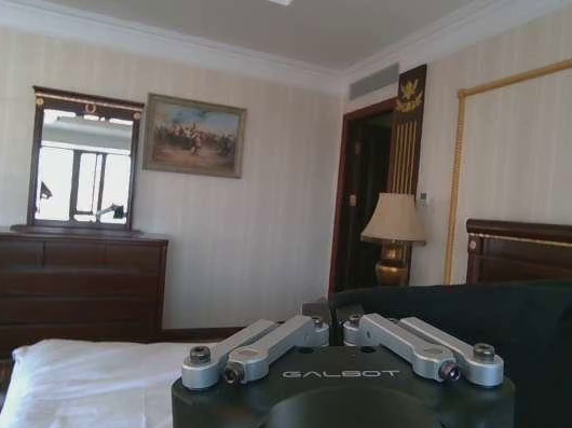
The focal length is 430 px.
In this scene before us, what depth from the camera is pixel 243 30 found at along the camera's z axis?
3.22 m

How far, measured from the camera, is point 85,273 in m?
2.82

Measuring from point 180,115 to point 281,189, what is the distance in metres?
1.05

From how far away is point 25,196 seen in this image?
308.5 centimetres

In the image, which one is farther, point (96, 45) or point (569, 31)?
point (96, 45)

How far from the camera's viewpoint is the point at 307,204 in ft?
12.89

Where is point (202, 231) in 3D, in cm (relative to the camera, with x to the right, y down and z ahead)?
(-69.3, 14.5, 357.7)

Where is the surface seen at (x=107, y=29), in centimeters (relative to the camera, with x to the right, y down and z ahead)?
(-133.8, -138.6, 322.6)

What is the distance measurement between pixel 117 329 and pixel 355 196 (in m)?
2.25

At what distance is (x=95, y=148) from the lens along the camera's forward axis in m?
3.21

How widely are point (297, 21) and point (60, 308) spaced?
2492 millimetres

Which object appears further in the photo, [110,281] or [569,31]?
[110,281]

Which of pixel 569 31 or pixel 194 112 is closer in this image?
pixel 569 31

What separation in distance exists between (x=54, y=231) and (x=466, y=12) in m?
3.01

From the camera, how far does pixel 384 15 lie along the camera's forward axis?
278.7 cm

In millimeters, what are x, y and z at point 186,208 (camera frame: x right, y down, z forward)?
(-813, -43, 3519)

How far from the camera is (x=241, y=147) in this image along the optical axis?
12.014 feet

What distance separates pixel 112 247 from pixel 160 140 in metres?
0.97

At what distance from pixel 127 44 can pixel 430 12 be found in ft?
7.29

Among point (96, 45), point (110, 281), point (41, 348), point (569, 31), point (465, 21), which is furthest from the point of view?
point (96, 45)

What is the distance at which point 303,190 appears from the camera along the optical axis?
12.826ft

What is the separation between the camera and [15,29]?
3019 mm

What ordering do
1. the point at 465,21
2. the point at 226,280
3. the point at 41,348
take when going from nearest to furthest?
the point at 41,348 < the point at 465,21 < the point at 226,280
